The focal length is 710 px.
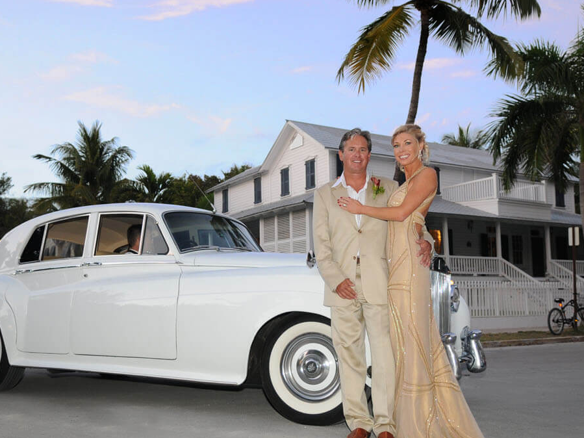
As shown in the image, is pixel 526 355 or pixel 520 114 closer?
pixel 526 355

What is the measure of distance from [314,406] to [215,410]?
1245 mm

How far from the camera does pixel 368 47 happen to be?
18.2m

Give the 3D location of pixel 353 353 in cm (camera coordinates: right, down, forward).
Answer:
(44, 97, 513)

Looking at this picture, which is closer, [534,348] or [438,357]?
[438,357]

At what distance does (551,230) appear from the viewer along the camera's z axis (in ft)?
118

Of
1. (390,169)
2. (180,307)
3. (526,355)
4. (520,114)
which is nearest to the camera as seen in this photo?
(180,307)

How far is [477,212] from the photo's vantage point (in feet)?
101

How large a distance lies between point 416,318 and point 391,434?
0.83 m

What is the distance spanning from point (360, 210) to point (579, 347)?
12.9m

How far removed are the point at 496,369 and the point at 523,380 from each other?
5.36ft

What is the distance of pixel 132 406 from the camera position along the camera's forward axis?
6.81 m

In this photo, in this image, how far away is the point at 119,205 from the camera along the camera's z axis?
7.40 m

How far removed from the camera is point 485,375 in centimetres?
985

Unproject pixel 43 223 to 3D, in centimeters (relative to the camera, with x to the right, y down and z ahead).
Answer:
(-275, 5, 781)

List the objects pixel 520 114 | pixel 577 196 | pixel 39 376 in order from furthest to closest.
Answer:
1. pixel 577 196
2. pixel 520 114
3. pixel 39 376

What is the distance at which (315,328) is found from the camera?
18.9 ft

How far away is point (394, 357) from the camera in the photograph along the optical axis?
5.12m

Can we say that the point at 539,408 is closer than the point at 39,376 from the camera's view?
Yes

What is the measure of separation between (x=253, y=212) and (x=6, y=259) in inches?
1010

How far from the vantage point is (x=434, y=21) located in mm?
19466

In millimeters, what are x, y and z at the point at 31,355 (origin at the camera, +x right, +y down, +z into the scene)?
(-2627, 1373, 7117)

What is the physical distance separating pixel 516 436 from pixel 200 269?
3.02m
